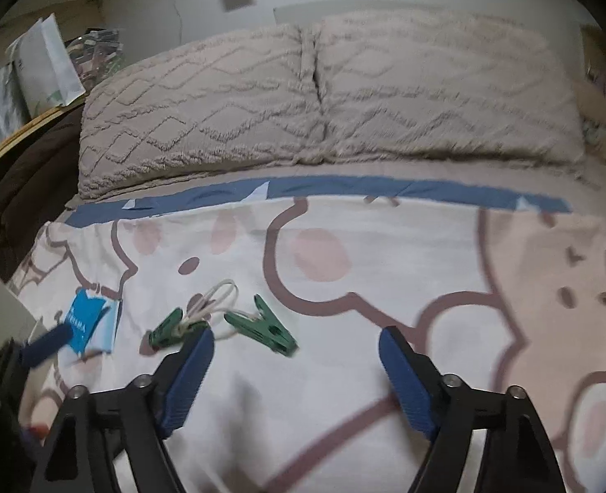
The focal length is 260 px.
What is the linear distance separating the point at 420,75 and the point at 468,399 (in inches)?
19.51

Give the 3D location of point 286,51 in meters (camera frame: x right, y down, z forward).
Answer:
(-0.030, -0.403, 0.413)

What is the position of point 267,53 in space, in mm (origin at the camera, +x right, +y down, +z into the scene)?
(-68, -394, 408)

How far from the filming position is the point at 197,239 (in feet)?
0.797

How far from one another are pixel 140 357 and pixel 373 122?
1.508 ft

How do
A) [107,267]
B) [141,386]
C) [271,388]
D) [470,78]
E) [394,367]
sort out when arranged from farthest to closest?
[470,78]
[107,267]
[271,388]
[394,367]
[141,386]

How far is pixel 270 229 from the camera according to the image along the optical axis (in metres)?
0.218

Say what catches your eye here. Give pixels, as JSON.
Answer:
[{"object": "brown blanket", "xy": [14, 191]}]

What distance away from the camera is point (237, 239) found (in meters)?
0.229

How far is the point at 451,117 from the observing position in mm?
349

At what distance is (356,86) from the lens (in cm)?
40.1

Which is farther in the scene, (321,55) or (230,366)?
(321,55)

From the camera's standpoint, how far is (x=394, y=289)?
6.69 inches

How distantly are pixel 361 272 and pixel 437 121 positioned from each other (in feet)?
1.145

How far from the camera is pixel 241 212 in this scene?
236 millimetres

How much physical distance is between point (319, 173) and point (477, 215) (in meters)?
0.240

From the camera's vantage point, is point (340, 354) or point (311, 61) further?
point (311, 61)

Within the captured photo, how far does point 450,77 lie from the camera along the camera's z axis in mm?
338
